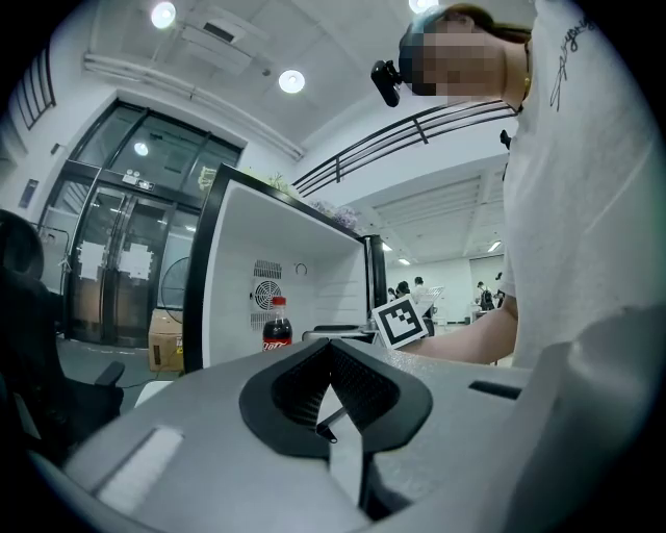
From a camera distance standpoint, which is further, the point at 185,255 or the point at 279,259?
the point at 185,255

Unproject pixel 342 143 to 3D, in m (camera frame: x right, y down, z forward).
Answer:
(0.229, -2.506, 2.799)

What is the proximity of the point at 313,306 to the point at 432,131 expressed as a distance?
2798mm

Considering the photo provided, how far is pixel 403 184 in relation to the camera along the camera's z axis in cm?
184.4

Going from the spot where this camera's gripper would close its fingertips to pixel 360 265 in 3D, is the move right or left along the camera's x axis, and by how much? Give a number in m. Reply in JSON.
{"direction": "right", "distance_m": 0.076}

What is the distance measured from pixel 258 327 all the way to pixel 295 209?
1.075ft

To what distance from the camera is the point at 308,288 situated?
0.546 meters

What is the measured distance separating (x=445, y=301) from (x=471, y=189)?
4332 mm

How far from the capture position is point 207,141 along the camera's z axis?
2.404 metres

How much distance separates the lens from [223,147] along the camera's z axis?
2693 millimetres

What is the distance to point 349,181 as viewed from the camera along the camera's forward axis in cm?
243.5

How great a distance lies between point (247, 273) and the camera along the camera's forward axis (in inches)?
15.45

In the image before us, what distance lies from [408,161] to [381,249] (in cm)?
210.1

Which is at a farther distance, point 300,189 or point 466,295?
point 466,295

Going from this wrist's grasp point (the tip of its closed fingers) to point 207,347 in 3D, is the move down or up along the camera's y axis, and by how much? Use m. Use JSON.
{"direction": "down", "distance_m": 0.045}

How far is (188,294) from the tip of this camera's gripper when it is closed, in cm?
17.2

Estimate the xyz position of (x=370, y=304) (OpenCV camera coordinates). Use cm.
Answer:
(11.1, 11.7, 42.9)

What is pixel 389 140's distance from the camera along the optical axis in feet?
6.922

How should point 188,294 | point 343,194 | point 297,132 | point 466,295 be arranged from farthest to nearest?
point 466,295, point 297,132, point 343,194, point 188,294

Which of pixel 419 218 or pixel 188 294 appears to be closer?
pixel 188 294

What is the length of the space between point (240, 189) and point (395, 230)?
367.2cm

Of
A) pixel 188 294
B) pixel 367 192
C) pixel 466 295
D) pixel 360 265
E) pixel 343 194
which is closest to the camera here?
pixel 188 294

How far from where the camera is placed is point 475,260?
4.561 meters

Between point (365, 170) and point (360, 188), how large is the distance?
37.3 centimetres

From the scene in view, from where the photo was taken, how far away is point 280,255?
18.95 inches

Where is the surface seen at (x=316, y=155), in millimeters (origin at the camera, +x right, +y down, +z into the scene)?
(-353, -2539, 3267)

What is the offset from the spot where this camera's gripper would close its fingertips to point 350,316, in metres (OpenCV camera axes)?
(0.046, 0.104, 0.334)
